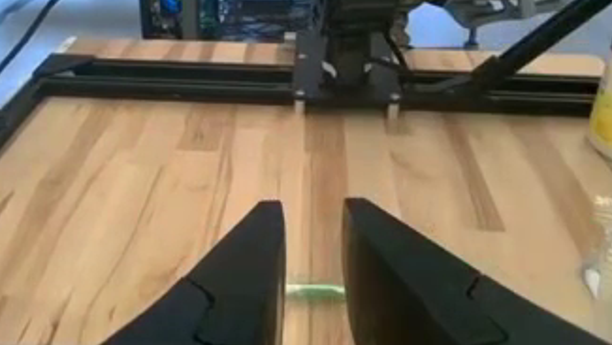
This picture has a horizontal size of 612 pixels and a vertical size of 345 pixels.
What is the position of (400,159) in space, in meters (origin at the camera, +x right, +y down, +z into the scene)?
(0.094, -0.015, 0.630)

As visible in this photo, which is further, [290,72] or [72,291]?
[290,72]

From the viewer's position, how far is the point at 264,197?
1.862 feet

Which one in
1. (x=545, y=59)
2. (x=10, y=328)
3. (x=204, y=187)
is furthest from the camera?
(x=545, y=59)

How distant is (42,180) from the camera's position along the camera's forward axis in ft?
1.883

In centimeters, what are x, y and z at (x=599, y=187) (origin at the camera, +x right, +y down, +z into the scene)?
(27.8, 1.3, 60.2)

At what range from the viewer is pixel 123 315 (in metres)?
0.440

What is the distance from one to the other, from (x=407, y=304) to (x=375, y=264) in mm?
12

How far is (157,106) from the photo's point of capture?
0.706 meters

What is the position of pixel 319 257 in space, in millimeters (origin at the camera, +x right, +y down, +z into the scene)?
(9, 67, 504)

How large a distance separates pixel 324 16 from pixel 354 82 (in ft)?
0.277

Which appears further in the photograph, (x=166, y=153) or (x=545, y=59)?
(x=545, y=59)

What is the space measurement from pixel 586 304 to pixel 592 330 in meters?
0.025

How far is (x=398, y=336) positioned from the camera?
7.9 cm

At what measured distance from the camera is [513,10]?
7.498 feet

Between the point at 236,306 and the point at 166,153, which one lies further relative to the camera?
the point at 166,153

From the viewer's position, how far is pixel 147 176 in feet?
1.932

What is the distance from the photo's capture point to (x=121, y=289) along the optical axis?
1.514 feet

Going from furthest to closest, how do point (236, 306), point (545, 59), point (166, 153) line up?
point (545, 59), point (166, 153), point (236, 306)

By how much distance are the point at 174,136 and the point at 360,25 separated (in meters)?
0.236

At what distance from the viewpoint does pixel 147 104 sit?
0.709 meters

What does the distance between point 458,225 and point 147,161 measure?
30.3cm

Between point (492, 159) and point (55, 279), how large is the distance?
43.0 cm
